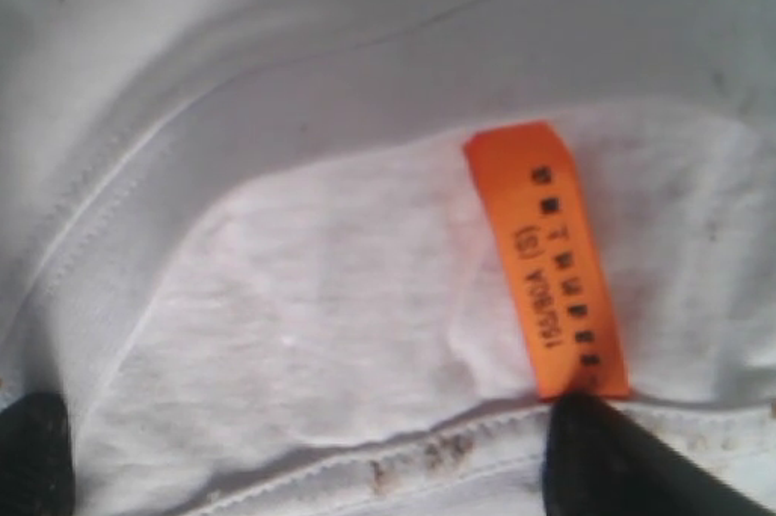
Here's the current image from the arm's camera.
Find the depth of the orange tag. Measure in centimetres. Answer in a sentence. The distance between the lens and the orange tag is 10.2 cm.
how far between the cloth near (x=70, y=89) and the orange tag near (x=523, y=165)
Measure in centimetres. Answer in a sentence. The cloth near (x=70, y=89) and the orange tag near (x=523, y=165) are 6.4 cm apart.
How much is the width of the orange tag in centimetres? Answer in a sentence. For the orange tag, the width is 1.3 cm.
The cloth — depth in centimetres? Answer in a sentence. The distance from the camera to the cloth comes out to 10.6 cm.
